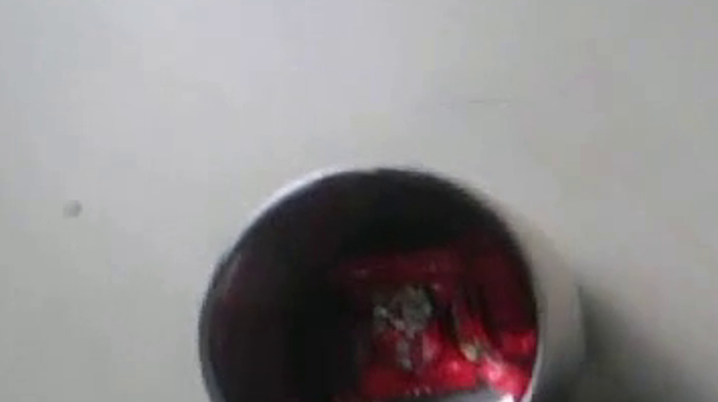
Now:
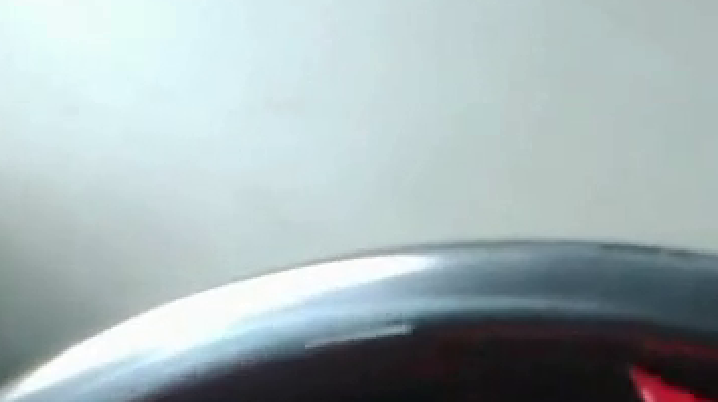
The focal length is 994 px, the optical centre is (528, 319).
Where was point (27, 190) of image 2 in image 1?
[684, 319]
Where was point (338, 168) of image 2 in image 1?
out of view
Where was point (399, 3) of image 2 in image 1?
out of view
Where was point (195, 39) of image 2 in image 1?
out of view
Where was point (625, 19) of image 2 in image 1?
out of view
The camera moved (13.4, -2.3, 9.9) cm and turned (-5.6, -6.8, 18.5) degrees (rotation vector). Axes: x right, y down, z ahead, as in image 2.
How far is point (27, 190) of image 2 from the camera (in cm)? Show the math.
In image 1: (684, 319)
Lens distortion: small
With the camera's turn undone = (684, 319) rotated by (5.6, 6.8, -18.5) degrees = (783, 151)
Shift in x = 783 - 27 = 756 px
Pixels from centre = 783 - 528 = 255 px
Depth = (focal length * move right - pixels from centre * move ahead) / shift = (994 * 13.4 - 255 * 9.9) / 756 = (13319.6 - 2524.5) / 756 = 10795.1 / 756 = 14.3 cm
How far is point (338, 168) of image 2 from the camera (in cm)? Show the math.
In image 1: out of view, so can't triangulate
Depth ~ 13.2 cm
